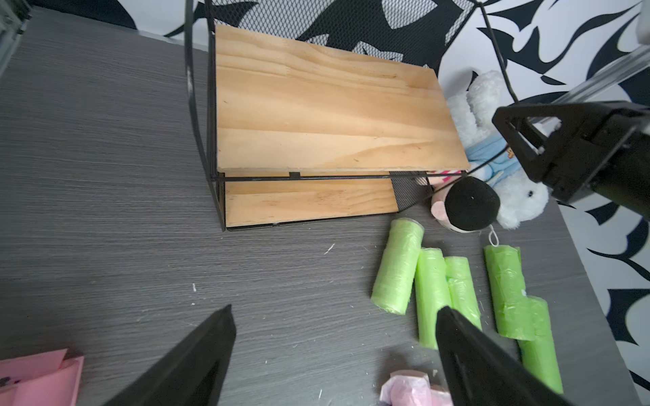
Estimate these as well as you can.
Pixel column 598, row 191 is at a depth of one hundred seventy-seven millimetres.
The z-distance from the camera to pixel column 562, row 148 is one hundred eighty millimetres.
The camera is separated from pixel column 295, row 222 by three hundred fifty-five millimetres.
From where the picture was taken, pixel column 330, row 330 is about three hundred twenty-one millimetres away.
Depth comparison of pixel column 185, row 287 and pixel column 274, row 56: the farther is pixel column 185, row 287.
